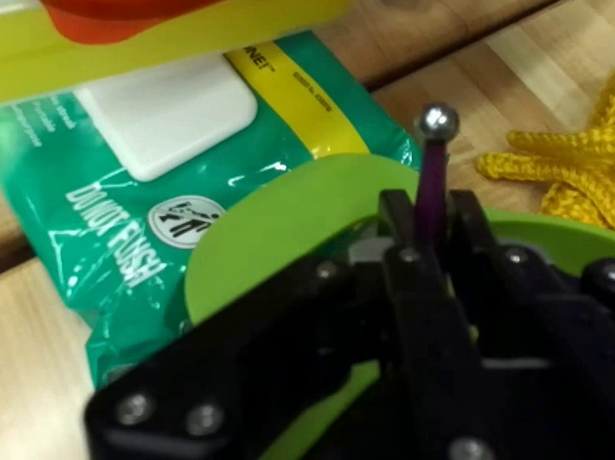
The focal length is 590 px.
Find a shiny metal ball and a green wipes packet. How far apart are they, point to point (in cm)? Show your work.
Shiny metal ball: pixel (437, 124), depth ≈ 15.3 cm
Green wipes packet: pixel (112, 226), depth ≈ 22.0 cm
Difference in the image plane ≈ 11.3 cm
Depth difference = 22.0 - 15.3 = 6.7 cm
Distance = √(difference in the image plane² + depth difference²) = √(11.3² + 6.7²) = 13.1 cm
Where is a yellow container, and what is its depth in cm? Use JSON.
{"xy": [13, 62], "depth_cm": 20.6}
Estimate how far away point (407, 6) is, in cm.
34.8
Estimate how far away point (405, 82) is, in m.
0.321
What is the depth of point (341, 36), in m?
0.331
